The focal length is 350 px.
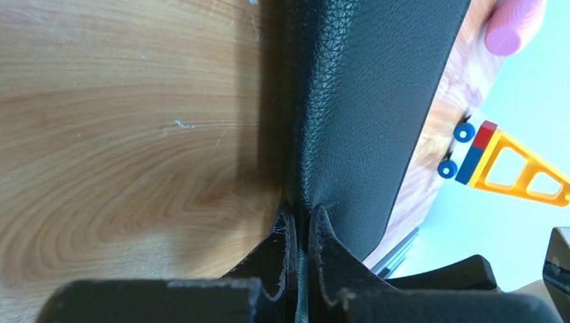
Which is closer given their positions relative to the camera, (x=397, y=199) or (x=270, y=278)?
(x=270, y=278)

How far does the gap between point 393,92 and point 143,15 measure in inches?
4.50

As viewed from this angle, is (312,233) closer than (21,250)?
No

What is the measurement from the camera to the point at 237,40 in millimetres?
101

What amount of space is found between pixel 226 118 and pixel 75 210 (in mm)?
48

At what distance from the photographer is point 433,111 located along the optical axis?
0.332 meters

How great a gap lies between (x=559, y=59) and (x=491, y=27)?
14.67 inches

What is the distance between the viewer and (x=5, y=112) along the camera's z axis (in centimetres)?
6.6

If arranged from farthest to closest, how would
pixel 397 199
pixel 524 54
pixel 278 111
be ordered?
pixel 524 54
pixel 397 199
pixel 278 111

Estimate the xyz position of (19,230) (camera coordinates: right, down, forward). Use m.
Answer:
(-0.056, 0.015, 0.077)

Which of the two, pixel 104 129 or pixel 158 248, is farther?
pixel 158 248

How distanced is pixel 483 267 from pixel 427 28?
0.139m

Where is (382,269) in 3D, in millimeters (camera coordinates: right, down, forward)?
(160, 178, 558)

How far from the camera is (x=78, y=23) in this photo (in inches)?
2.69

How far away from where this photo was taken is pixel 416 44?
0.507 feet

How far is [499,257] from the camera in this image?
655mm

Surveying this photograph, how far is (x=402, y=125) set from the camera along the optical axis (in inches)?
7.27

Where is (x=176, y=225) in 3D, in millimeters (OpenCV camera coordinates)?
(-35, 21, 115)

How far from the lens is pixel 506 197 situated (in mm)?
636

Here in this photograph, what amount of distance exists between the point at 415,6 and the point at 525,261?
683 millimetres

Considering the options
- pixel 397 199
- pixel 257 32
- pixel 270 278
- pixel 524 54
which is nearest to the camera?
pixel 270 278

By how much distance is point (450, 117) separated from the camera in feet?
1.395

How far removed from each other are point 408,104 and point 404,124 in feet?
0.041
